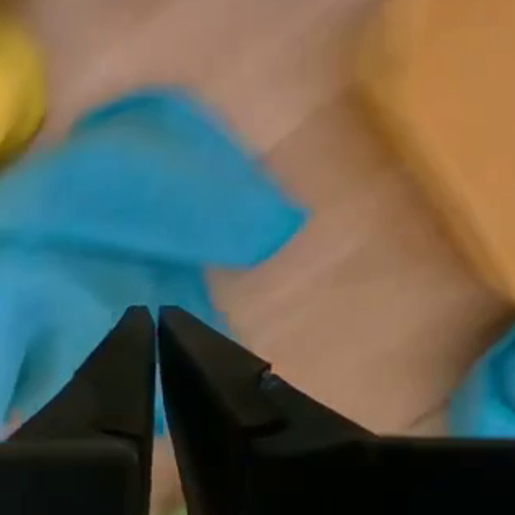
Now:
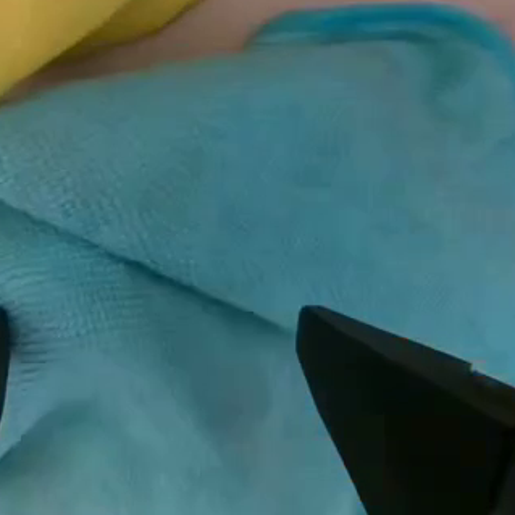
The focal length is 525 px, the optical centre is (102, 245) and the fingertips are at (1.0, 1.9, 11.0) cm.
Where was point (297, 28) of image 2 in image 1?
[90, 114]
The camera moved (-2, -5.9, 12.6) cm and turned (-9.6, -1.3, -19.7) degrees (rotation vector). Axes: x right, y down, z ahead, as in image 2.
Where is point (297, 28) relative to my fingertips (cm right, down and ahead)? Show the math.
Same point in image 1: (90, 114)
Lens distortion: small
With the camera's turn undone = (90, 114) rotated by (9.6, 1.3, 19.7) degrees = (164, 23)
Shift in x = 164 - 297 = -133 px
Pixels from centre = 164 - 102 = 62 px
Depth = (focal length * move right - pixels from centre * move ahead) / shift = (525 * (-2) - 62 * 12.6) / (-133) = (-1050 - 781.2) / (-133) = -1831.2 / (-133) = 13.8 cm
Right of the camera = (x - centre x) * depth / focal length = (297 - 102) * 13.8 / 525 = 5.1 cm
Down from the camera = (y - centre y) * depth / focal length = (28 - 245) * 13.8 / 525 = -5.7 cm
From the fingertips = (right, down, depth) - fingertips = (5.1, -5.7, 13.8) - (1.0, 1.9, 11.0) = (4.1, -7.6, 2.8) cm
Would closing now pinch that exact spot? no
